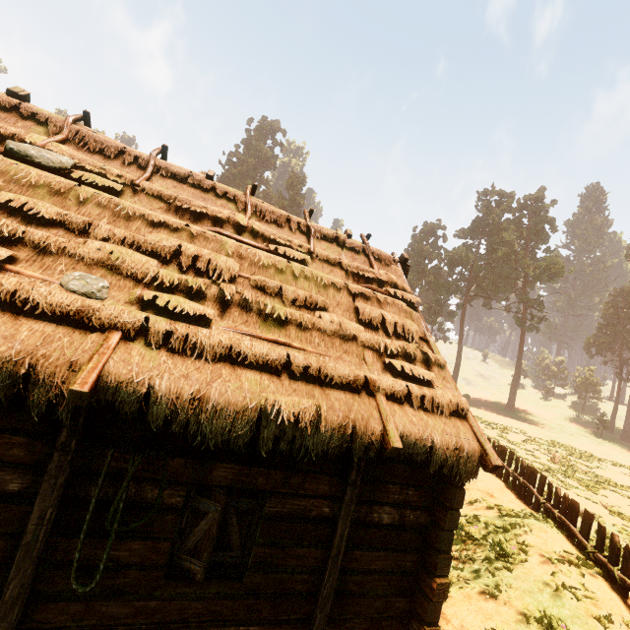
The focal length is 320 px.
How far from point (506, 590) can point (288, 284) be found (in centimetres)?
756

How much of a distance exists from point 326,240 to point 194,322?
5.09 m

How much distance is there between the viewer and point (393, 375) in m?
5.91

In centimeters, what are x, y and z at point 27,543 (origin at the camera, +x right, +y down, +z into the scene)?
(-329, 262, 360)

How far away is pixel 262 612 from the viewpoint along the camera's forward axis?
4602mm

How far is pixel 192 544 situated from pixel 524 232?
196 ft

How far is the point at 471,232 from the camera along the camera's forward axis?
5353cm

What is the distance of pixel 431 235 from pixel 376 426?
5891 centimetres

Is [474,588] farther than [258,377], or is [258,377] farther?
[474,588]

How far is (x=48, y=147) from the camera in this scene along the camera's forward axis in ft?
19.6

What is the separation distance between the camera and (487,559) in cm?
740

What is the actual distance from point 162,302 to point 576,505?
11.0 meters

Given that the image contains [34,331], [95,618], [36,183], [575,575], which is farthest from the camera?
[575,575]

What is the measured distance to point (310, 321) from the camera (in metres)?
5.85

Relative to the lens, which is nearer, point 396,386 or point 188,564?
point 188,564

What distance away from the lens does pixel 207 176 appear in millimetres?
7918

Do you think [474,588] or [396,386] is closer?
[396,386]

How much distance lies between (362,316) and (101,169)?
240 inches

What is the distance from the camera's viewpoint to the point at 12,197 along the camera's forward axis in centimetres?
480

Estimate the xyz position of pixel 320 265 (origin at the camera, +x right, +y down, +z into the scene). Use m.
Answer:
(0.13, -1.23, 7.78)

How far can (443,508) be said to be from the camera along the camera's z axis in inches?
216

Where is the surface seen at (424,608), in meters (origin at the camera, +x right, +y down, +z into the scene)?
(1.83, 4.91, 5.27)

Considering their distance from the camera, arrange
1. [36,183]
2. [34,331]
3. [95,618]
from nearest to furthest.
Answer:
[34,331]
[95,618]
[36,183]
